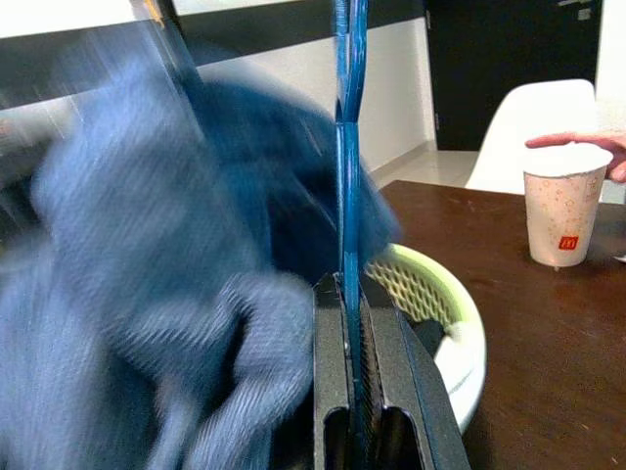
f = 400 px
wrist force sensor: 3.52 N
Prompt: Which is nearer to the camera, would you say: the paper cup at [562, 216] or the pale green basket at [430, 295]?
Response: Going with the pale green basket.

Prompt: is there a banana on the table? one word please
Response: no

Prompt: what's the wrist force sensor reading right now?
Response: 3.52 N

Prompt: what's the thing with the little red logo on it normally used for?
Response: holding a drink

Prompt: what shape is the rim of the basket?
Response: round, curved

